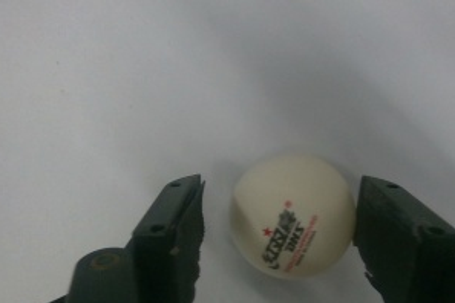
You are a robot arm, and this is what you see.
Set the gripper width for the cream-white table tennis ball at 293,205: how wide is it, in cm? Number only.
3.5
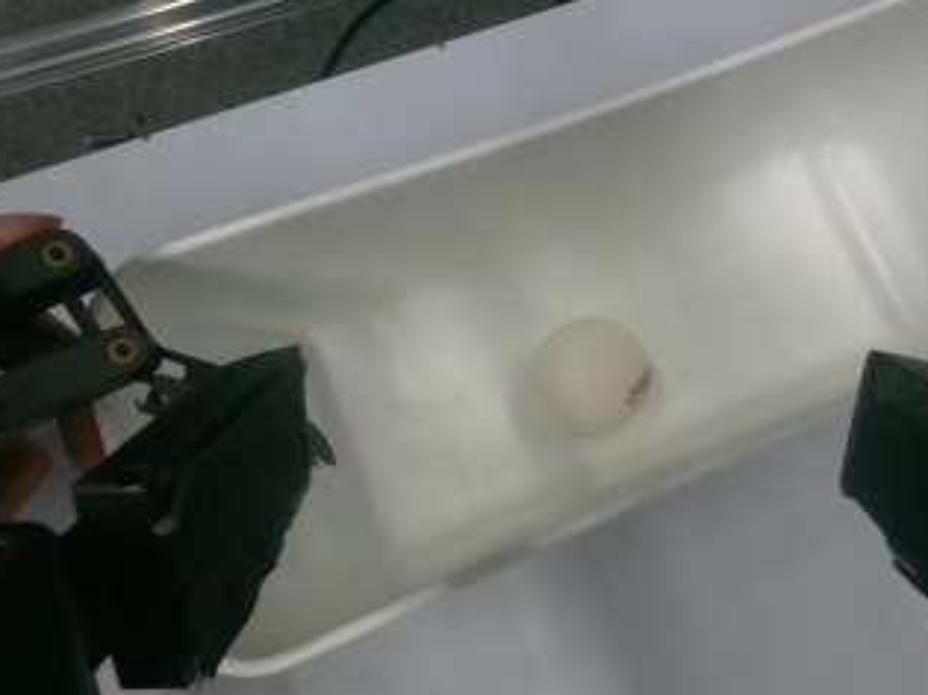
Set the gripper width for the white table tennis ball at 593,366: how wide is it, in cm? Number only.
4.3
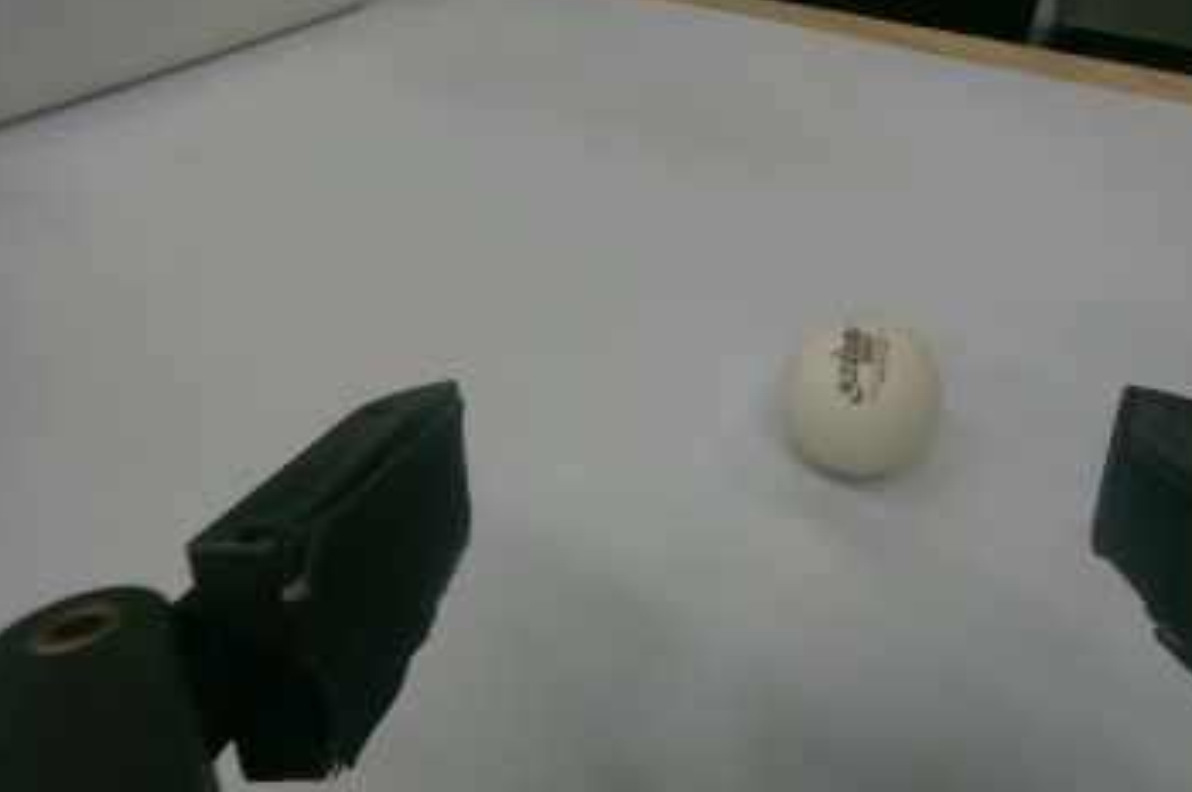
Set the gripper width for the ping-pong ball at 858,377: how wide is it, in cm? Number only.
3.8
